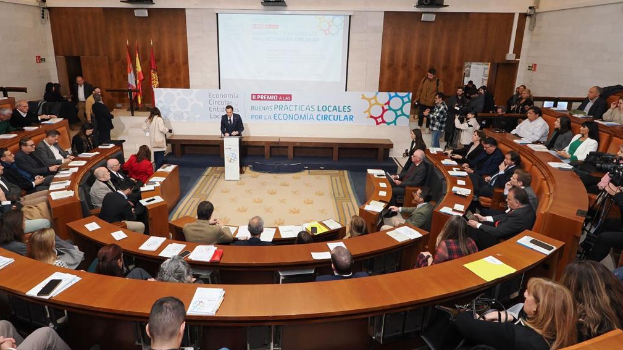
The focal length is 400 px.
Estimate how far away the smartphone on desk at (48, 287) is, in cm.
304.3
